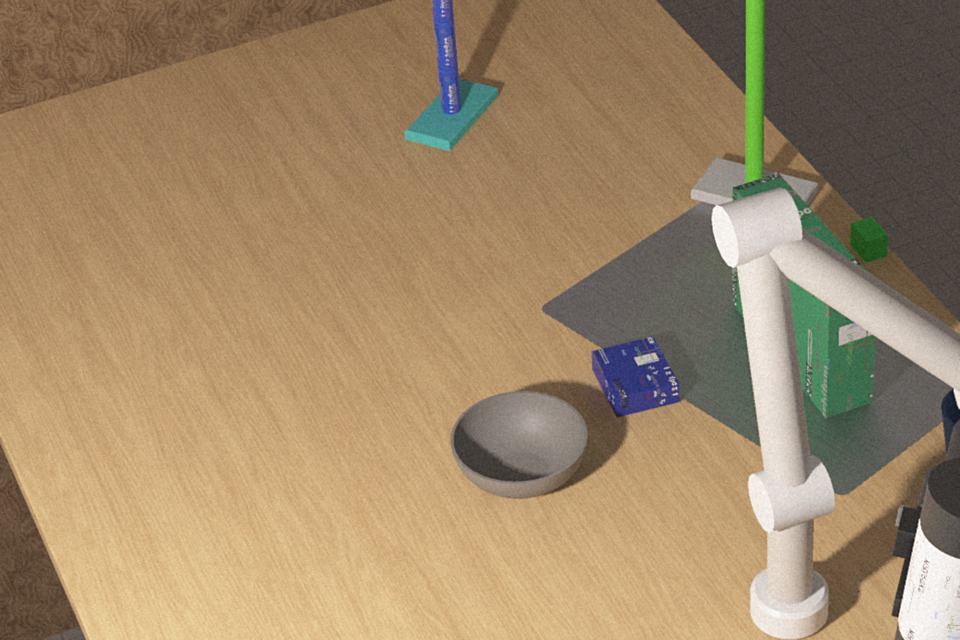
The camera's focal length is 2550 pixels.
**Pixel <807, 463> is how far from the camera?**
7.6 feet

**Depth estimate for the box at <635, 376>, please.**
8.8 feet

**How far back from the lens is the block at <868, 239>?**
9.3 feet

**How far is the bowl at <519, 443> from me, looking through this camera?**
8.7 feet

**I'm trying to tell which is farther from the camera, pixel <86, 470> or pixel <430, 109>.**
Pixel <430, 109>

